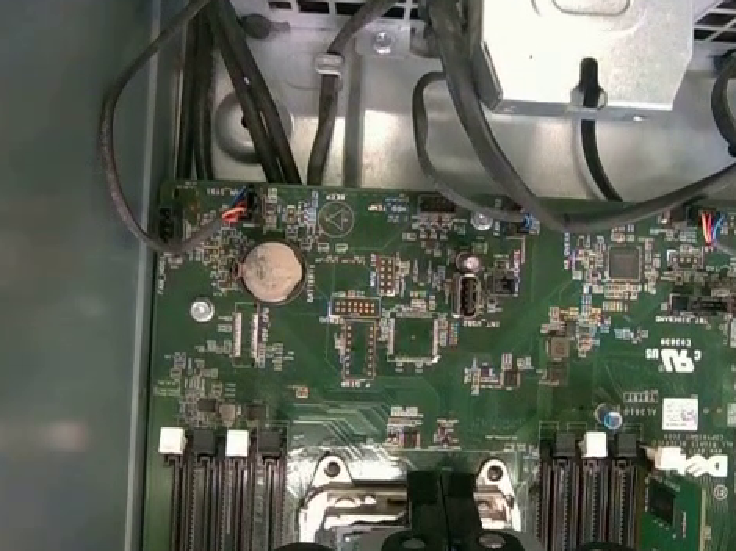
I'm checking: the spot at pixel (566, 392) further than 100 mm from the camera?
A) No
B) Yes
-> B
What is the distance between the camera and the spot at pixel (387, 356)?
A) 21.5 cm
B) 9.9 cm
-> A
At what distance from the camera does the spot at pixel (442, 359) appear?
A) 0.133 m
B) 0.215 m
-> B
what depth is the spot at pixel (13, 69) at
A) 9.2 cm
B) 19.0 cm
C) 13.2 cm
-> C
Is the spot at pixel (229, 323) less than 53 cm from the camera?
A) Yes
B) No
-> A
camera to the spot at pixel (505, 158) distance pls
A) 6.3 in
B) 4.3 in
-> A
